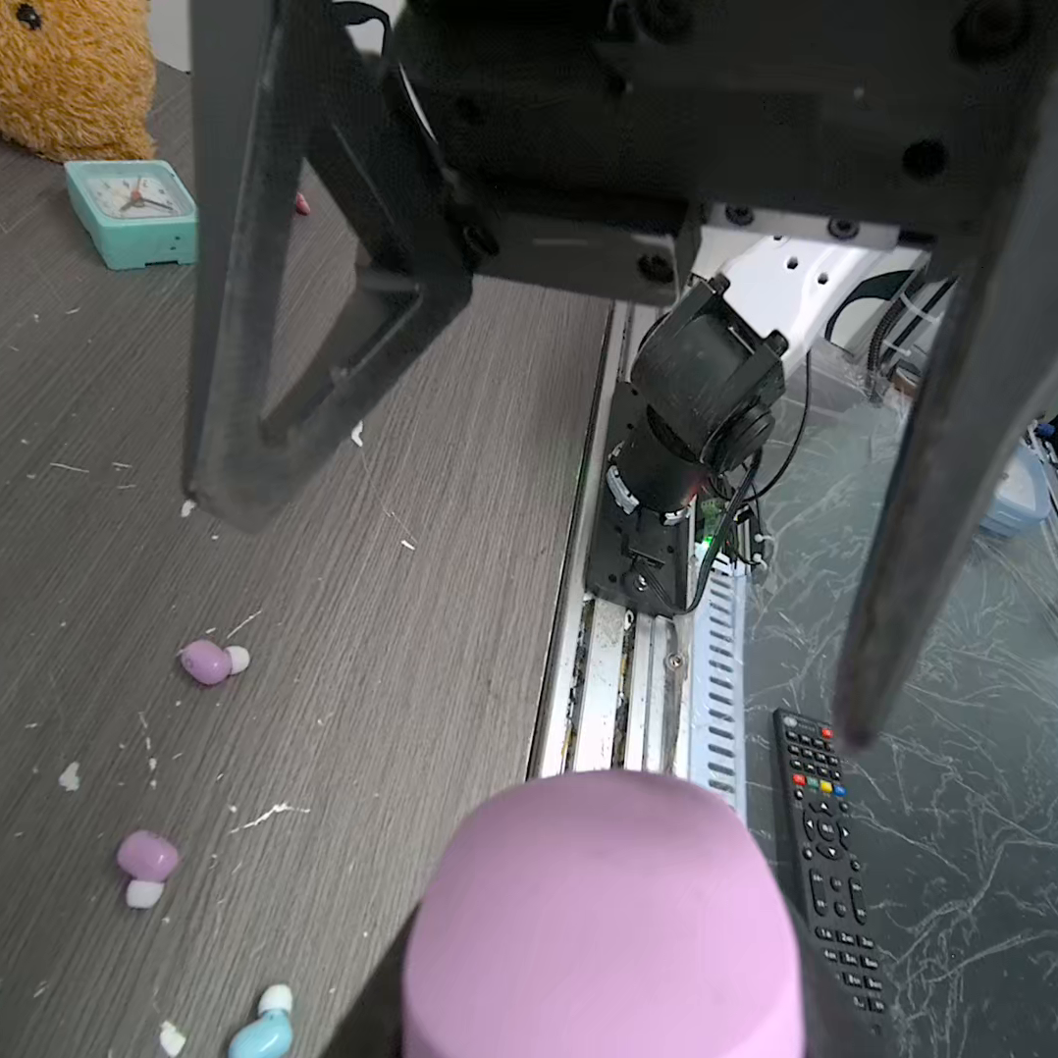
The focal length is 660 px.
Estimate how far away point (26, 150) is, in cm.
43.7
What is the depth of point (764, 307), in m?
0.357
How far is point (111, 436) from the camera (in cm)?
35.7
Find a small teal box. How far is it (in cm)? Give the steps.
Position in the image: (135, 210)
Edge pixels: (127, 161), (137, 268)
Size in pixels = sqrt((137 - 127)^2 + (268 - 161)^2) = 107 px
Actual size ≈ 6.9 cm
Depth = focal length * actual size / size in pixels = 660 * 6.9 / 107 = 42.6 cm
